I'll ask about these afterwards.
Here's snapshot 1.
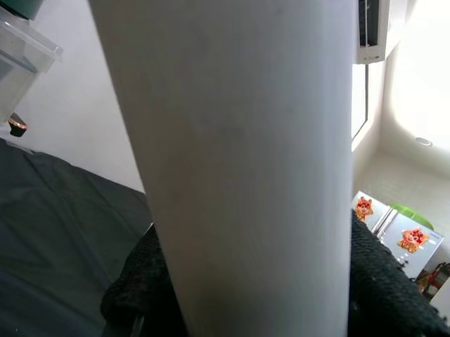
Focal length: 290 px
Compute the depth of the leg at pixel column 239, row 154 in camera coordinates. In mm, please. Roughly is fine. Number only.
50
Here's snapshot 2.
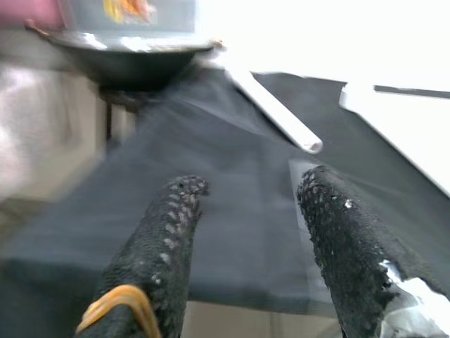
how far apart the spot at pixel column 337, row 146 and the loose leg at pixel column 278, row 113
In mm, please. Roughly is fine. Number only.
110
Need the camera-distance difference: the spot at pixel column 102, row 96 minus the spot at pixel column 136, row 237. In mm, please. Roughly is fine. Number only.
631
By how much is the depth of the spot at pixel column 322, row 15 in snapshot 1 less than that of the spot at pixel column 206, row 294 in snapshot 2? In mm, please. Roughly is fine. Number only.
155
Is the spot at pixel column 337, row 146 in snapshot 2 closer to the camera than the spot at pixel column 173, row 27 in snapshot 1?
no
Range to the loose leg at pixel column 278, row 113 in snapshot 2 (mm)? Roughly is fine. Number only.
485
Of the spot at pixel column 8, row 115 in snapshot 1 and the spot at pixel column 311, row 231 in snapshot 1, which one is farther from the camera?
spot at pixel column 8, row 115 in snapshot 1
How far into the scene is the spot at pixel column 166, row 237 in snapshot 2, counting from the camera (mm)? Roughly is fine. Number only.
65
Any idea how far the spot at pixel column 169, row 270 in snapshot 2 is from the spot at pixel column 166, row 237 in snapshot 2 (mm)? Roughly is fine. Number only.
7
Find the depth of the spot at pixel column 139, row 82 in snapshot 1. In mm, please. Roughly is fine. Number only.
49
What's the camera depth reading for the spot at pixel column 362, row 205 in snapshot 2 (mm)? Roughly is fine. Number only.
72
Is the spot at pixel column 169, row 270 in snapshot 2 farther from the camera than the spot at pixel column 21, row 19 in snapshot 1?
no
